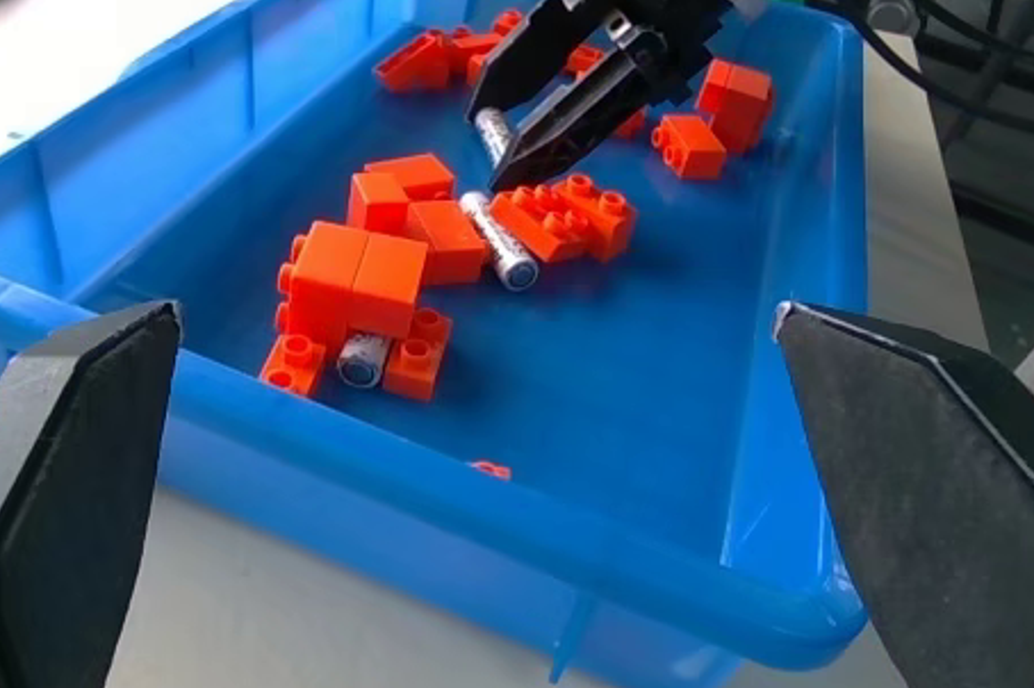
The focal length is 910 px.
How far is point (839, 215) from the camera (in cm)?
26.6
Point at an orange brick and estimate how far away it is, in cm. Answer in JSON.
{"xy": [436, 222], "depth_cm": 30.8}
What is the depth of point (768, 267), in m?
0.336
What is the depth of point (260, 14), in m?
0.340
